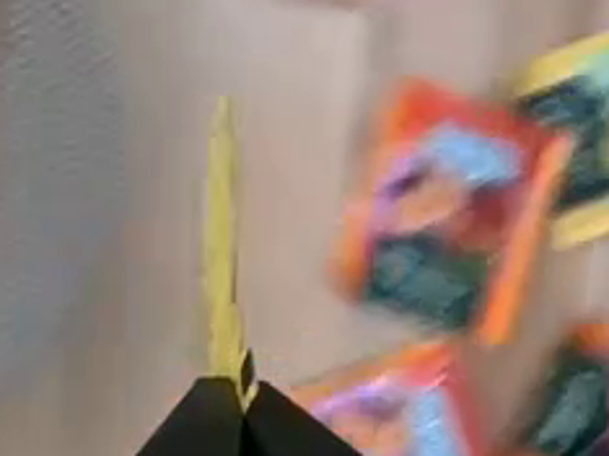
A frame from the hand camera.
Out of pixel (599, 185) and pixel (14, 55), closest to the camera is pixel (14, 55).
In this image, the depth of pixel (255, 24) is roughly 28.9 cm.
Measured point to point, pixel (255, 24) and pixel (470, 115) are 8.0 cm apart.
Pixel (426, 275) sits 29.9 cm from the camera.
